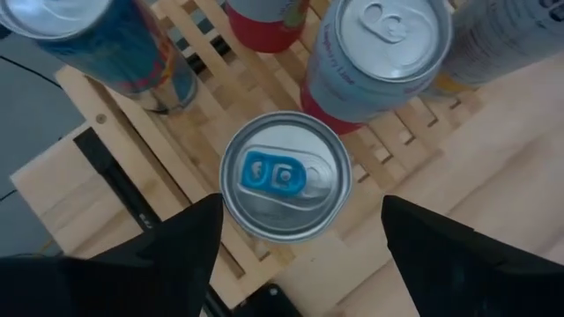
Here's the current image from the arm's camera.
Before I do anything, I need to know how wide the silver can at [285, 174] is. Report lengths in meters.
0.051 m
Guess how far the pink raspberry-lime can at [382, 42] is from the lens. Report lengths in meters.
0.134 m
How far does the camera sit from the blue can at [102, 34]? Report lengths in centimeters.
12.2 cm
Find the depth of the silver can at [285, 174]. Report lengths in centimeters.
11.1 cm
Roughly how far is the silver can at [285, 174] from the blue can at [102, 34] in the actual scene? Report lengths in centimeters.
10.0 cm
